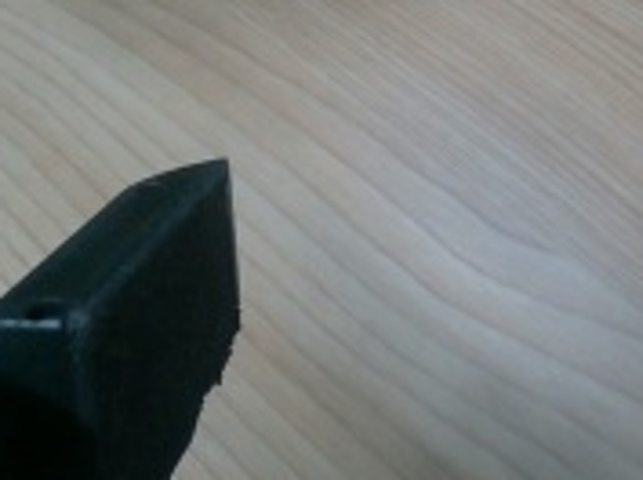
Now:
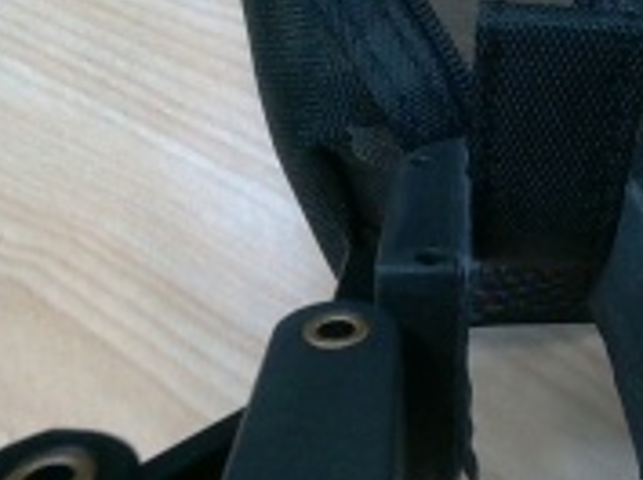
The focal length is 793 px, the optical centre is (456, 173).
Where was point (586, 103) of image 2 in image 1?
moved
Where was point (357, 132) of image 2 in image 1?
moved
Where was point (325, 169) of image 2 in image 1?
moved
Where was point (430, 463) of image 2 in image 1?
on the gripper
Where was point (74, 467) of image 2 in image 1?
on the gripper
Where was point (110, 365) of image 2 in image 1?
out of view
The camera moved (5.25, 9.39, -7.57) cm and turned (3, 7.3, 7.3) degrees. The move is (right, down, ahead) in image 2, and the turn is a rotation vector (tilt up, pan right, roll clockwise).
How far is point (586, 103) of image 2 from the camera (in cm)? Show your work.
Match in image 1: it moved, so can't triangulate
Depth by eye ~ 8.7 cm
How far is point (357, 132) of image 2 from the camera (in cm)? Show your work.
Match in image 1: it moved, so can't triangulate
Depth by eye ~ 10.1 cm
